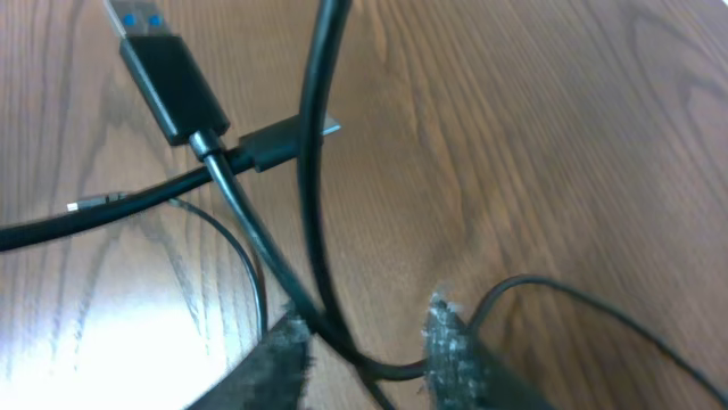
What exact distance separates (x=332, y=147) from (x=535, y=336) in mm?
189

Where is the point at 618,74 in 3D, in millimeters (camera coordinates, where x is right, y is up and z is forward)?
(225, 112, 319)

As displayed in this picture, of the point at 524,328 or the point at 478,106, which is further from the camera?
the point at 478,106

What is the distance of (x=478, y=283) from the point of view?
9.64 inches

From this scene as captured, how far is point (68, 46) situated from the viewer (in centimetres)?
31.0

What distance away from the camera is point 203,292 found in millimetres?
237

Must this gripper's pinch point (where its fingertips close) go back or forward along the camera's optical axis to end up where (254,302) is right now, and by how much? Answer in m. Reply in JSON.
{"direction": "forward", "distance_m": 0.140}

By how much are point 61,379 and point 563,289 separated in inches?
12.45

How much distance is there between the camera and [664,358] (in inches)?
9.09

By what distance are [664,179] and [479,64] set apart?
0.170 m

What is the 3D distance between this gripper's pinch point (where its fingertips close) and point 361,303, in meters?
0.146

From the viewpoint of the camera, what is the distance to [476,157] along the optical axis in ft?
0.923

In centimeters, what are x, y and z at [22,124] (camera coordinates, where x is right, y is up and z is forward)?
(-25.8, 6.0, 27.9)

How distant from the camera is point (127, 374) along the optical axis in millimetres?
217

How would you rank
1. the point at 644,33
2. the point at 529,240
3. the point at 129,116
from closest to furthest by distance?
the point at 529,240 < the point at 129,116 < the point at 644,33

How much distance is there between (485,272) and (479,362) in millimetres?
196

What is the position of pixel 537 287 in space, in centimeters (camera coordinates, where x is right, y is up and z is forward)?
(11.8, -5.6, 24.5)

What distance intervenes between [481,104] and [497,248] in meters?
0.122

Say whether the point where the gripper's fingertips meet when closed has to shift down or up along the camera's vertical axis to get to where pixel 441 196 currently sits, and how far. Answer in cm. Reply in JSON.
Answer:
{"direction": "up", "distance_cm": 4.0}

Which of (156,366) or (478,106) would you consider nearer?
(156,366)

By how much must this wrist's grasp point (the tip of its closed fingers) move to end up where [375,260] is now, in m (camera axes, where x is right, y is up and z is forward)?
(0.011, -0.003, 0.154)

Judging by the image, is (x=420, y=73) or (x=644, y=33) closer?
(x=420, y=73)

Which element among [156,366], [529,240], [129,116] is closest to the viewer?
[156,366]

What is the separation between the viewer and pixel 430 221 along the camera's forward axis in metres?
0.260

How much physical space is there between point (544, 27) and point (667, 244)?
8.31 inches

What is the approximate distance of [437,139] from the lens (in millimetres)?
286

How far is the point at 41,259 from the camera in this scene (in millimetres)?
241
